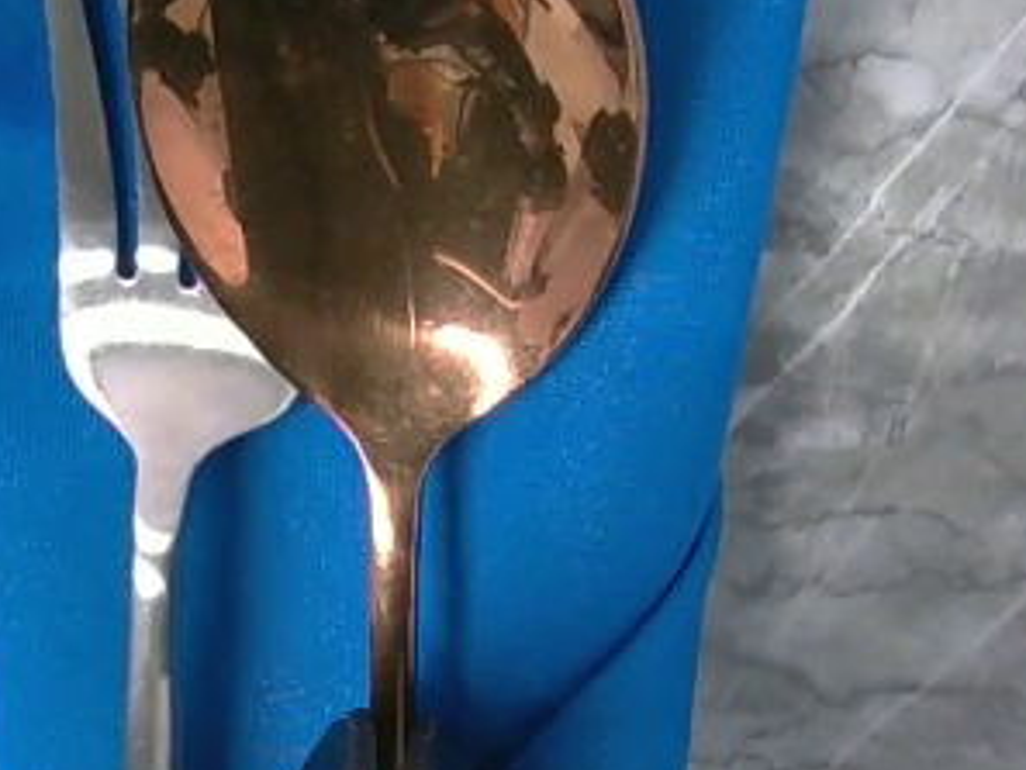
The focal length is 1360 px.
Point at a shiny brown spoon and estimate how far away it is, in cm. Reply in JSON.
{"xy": [388, 53], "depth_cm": 11.0}
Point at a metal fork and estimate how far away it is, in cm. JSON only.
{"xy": [174, 374], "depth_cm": 13.6}
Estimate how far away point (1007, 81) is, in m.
0.12
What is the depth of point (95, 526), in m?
0.15
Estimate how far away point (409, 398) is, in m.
0.12
